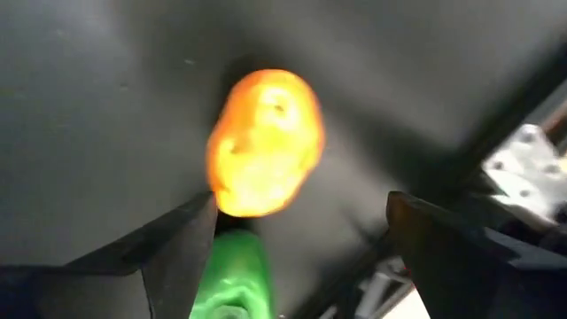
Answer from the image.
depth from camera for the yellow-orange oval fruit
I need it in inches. 6.5 inches
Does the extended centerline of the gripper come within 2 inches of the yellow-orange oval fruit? yep
